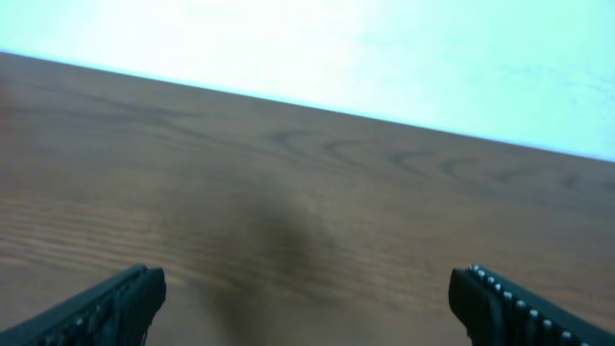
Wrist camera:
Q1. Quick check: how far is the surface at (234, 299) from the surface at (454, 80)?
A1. 18.7 in

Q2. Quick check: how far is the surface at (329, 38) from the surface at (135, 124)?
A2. 12.8 in

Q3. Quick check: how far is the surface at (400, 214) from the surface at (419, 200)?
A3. 1.9 in

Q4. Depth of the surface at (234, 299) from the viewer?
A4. 13.1 in

